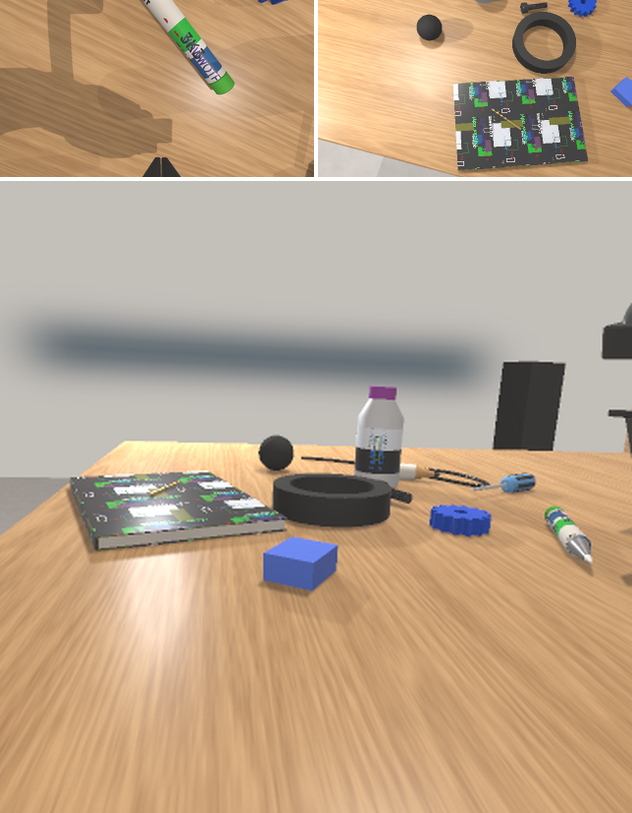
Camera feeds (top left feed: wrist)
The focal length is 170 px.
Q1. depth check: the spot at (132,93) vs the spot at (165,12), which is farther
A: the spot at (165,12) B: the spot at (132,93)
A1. B

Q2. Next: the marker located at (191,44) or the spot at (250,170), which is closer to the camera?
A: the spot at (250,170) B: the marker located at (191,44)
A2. B

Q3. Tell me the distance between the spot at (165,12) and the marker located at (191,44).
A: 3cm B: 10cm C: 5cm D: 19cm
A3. A

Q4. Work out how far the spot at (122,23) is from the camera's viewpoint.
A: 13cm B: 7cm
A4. A

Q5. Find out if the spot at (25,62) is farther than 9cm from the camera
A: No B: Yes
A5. B

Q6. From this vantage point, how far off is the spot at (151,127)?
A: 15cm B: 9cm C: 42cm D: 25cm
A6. A

